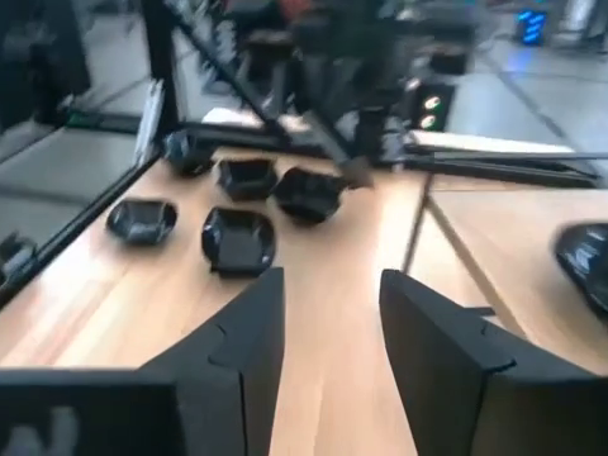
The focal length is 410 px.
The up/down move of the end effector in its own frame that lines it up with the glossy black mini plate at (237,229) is 0.134 m down.
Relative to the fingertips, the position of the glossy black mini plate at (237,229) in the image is higher.
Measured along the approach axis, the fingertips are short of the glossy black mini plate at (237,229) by 0.398 m.
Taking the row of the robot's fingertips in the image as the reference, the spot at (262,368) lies below it.
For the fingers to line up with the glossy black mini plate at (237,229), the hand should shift 0.082 m left.
